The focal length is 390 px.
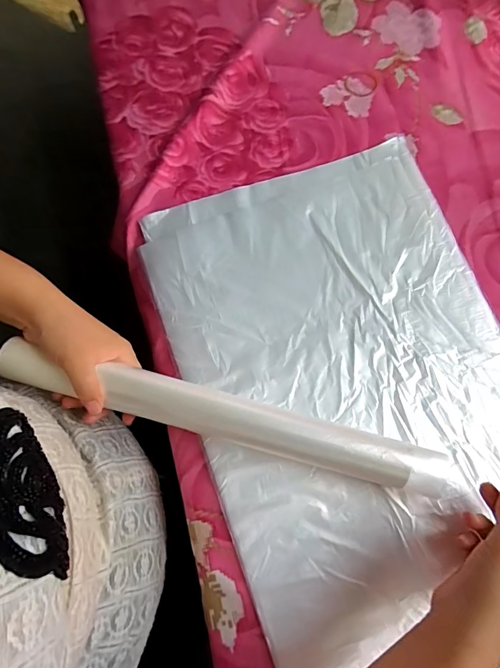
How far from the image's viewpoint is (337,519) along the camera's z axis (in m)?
0.334

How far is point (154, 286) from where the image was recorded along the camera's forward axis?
1.343 ft

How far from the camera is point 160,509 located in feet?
1.279

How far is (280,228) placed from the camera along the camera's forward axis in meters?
0.418

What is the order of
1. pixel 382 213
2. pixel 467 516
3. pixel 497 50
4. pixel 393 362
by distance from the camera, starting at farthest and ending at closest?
pixel 497 50 > pixel 382 213 > pixel 393 362 > pixel 467 516

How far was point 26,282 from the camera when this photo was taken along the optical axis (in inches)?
12.95

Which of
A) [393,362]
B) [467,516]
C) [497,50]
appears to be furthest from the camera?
[497,50]

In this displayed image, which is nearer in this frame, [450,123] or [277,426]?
[277,426]

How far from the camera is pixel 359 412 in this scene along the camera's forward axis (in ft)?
1.183

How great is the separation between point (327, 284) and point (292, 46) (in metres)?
0.316

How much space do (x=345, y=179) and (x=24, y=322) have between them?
0.345 metres

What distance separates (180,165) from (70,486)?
343 millimetres

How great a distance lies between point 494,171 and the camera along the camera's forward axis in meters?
0.436

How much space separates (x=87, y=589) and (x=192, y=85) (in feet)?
1.722

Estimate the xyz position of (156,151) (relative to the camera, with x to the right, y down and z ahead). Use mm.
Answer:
(-106, -208, 465)

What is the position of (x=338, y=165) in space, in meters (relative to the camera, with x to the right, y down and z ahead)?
(0.100, -0.186, 0.437)

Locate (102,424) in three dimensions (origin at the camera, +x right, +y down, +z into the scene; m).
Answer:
(-0.144, 0.089, 0.387)

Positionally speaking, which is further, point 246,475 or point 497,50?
point 497,50

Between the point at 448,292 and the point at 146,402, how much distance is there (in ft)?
1.029

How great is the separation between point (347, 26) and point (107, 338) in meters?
0.483

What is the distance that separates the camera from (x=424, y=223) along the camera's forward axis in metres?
0.411

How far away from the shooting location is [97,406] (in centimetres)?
33.2

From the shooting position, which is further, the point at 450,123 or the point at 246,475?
the point at 450,123
